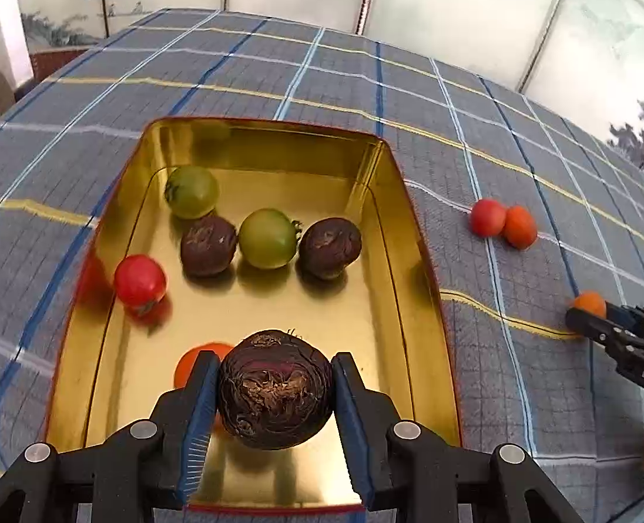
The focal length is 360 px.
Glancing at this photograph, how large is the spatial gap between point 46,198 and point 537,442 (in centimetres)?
38.8

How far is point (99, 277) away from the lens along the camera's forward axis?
163mm

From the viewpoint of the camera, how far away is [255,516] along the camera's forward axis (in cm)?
14.0

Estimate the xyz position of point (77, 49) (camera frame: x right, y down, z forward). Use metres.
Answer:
(-0.973, -0.898, 1.047)

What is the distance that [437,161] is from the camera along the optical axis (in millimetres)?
345

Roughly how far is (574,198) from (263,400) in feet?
1.58

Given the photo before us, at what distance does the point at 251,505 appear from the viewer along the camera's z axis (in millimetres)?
144

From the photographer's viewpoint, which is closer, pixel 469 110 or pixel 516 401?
pixel 516 401

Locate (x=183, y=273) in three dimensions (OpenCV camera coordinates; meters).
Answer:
(-0.086, 0.007, 0.213)

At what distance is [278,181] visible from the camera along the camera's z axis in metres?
0.27

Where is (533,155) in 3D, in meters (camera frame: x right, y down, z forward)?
(0.300, -0.146, 0.428)

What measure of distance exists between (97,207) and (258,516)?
9.09 inches

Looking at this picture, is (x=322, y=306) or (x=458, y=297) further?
(x=458, y=297)

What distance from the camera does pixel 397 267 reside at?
0.747 ft

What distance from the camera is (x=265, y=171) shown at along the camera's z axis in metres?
0.28

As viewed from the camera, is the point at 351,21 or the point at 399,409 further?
the point at 351,21

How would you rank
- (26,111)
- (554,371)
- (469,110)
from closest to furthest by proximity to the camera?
(554,371) < (26,111) < (469,110)

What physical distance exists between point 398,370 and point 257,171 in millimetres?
180

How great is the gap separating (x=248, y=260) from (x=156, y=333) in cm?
6.9

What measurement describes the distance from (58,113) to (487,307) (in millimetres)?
450

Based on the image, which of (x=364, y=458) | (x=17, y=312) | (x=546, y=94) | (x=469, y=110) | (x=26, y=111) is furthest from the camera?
(x=546, y=94)

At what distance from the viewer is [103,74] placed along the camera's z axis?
34.9cm

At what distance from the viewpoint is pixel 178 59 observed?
1.288 ft
